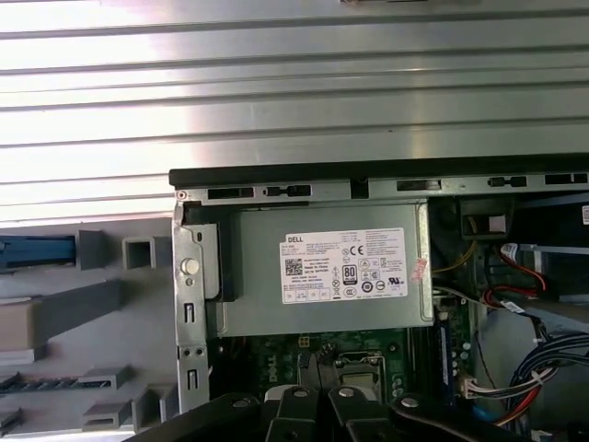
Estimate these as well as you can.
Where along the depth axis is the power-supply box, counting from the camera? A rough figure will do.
The z-distance from the camera to the power-supply box is 0.22 m.
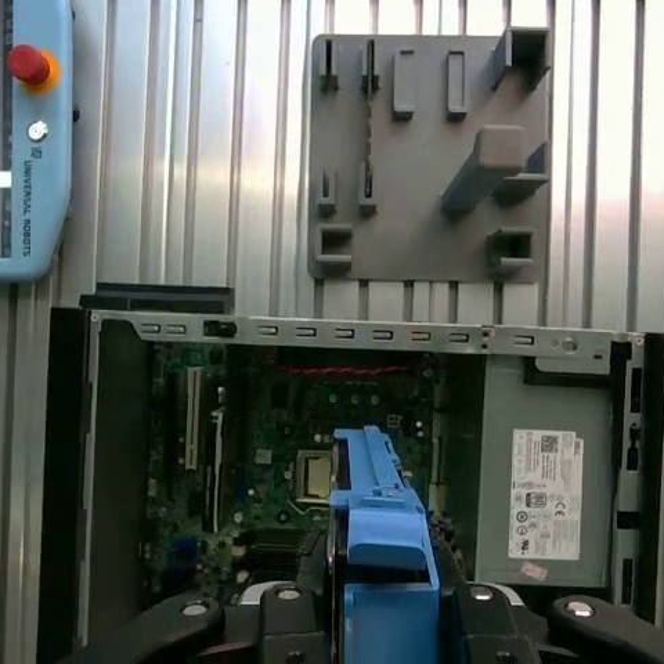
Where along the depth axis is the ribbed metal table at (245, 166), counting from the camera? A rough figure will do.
The z-distance from the camera to the ribbed metal table is 0.49 m.
